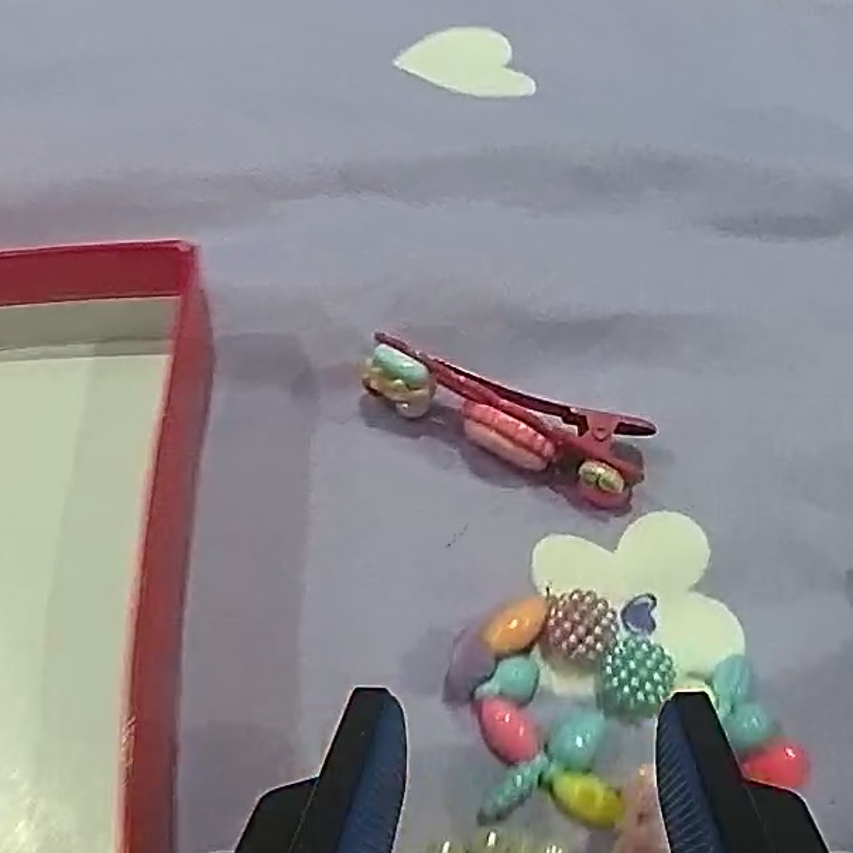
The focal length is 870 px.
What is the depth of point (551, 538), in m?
0.168
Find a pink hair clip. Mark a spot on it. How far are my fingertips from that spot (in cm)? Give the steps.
Where the fingertips would meet: pixel (527, 723), depth ≈ 13.1 cm
Pink hair clip: pixel (526, 430), depth ≈ 16.5 cm
Forward = object depth - fingertip depth = 16.5 - 13.1 = 3.4 cm
Right of the fingertips ≈ 0.0 cm
Down from the fingertips ≈ -4.7 cm
Total distance = √(forward² + right² + down²) = √(3.4² + 0.0² + (-4.7)²) = 5.8 cm
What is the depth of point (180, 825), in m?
0.131
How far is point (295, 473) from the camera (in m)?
0.166
